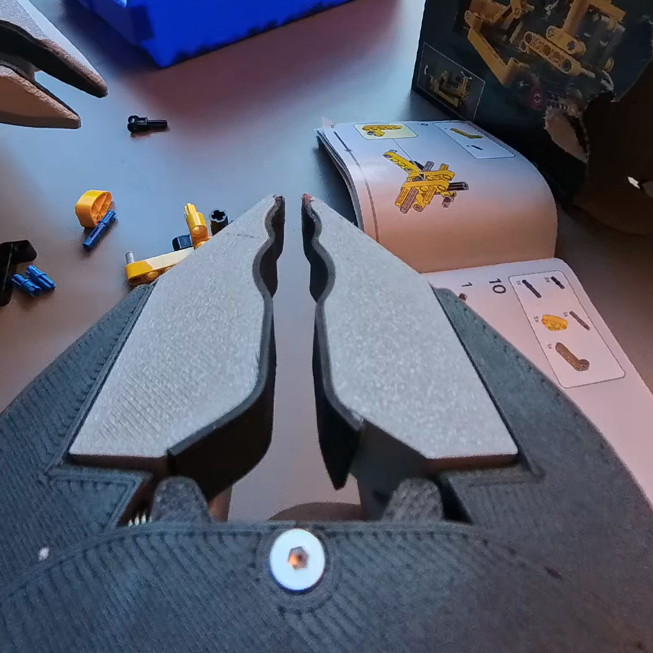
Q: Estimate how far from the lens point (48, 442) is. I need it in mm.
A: Approximately 67 mm.
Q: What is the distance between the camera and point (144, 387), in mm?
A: Approximately 75 mm.
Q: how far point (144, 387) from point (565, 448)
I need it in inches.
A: Approximately 2.5 in.
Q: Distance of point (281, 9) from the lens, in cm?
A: Approximately 32.1 cm.
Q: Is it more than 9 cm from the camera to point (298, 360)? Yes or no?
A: Yes.
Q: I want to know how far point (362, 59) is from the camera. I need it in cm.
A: Approximately 32.3 cm.
